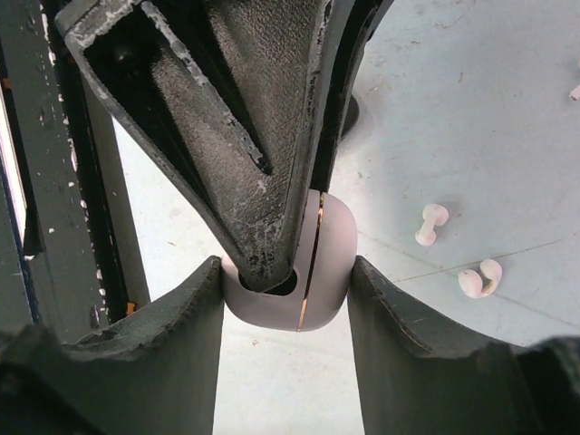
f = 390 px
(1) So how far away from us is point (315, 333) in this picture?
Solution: about 10.7 in
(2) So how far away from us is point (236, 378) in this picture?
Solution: about 11.1 in
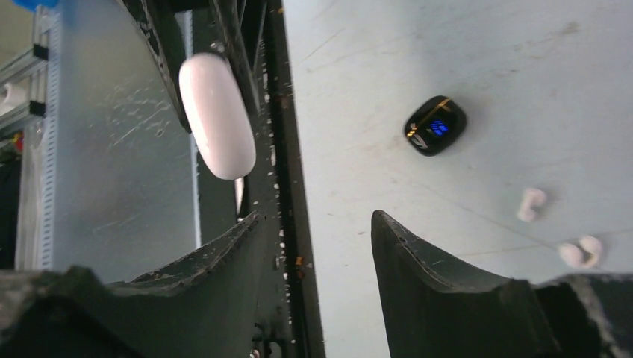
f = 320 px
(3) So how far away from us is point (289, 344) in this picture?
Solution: about 13.3 in
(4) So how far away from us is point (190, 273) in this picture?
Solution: about 3.1 in
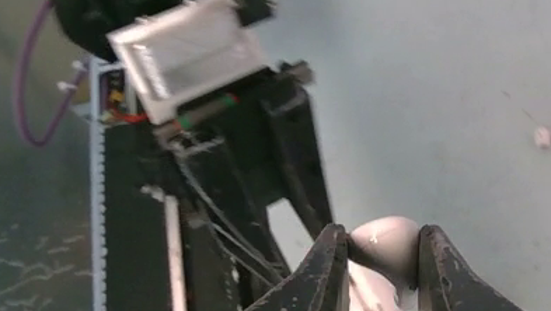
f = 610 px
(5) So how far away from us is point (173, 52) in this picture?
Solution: about 9.6 in
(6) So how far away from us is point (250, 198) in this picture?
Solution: about 11.9 in
